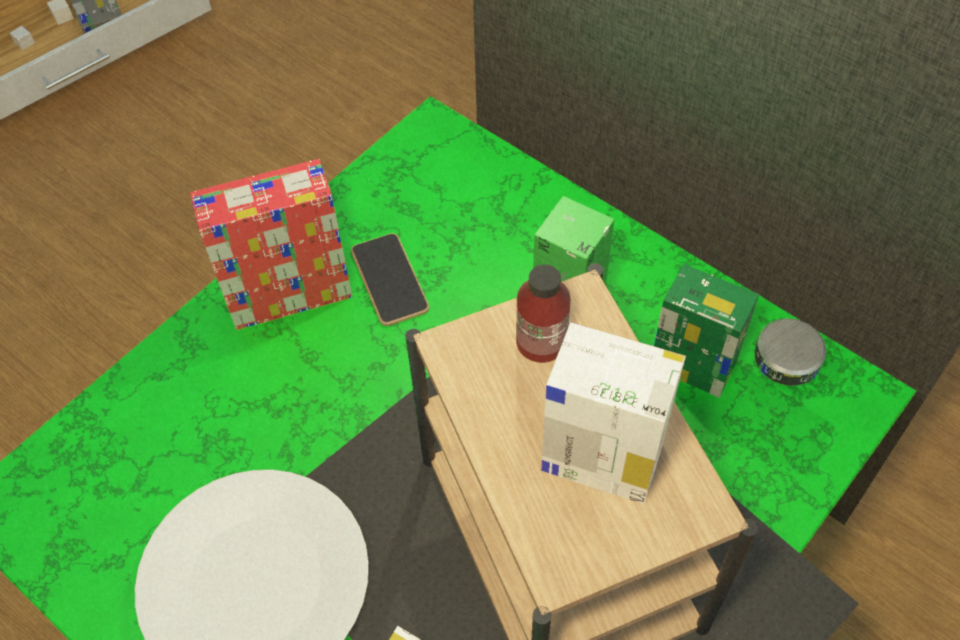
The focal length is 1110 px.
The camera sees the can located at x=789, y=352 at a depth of 1.40 m.
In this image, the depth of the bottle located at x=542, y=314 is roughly 1.03 m.
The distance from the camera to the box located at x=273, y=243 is 1.35 m.
